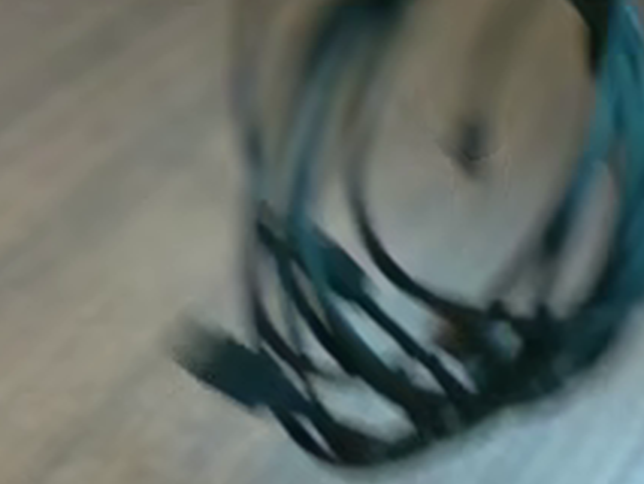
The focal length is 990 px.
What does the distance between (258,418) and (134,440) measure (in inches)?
1.81

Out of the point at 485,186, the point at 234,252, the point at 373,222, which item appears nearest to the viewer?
the point at 234,252

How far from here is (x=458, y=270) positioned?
42.7cm

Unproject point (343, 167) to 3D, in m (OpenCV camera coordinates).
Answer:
(0.010, -0.031, 0.432)

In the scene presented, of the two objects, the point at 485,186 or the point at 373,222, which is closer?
the point at 373,222

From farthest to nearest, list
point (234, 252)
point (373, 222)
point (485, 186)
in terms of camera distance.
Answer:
1. point (485, 186)
2. point (373, 222)
3. point (234, 252)

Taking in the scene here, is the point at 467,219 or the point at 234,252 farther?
the point at 467,219

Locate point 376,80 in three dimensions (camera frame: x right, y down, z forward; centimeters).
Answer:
(2.7, -7.3, 46.4)

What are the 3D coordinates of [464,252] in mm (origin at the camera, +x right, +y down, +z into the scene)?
(64, 5, 433)

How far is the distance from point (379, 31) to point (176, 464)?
0.784 ft

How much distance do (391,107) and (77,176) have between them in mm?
151

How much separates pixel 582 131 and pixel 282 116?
0.164 meters

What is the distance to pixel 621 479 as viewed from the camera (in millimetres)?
403

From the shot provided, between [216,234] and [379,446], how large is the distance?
0.104 metres

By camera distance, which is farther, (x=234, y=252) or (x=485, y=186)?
(x=485, y=186)

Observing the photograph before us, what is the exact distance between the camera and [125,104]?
16.04 inches

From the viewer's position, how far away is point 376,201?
0.429m

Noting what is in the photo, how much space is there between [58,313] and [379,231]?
13.9 centimetres

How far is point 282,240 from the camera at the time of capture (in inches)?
15.85

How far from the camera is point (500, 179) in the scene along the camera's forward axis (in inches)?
18.25

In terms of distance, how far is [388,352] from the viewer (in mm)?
394

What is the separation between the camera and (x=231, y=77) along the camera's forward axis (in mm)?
434

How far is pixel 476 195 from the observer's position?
1.487ft
